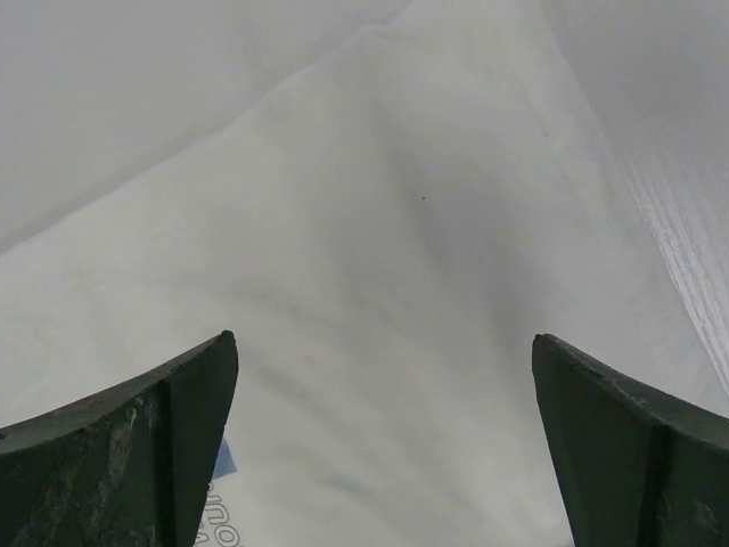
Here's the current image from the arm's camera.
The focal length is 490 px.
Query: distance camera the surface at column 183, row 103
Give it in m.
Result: 0.248
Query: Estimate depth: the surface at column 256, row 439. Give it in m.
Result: 0.250
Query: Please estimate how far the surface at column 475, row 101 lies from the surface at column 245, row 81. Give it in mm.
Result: 110
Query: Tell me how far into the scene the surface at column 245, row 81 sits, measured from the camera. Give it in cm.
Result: 23.7
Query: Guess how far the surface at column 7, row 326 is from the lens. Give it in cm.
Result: 29.4
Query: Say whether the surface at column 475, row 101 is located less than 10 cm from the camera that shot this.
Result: no
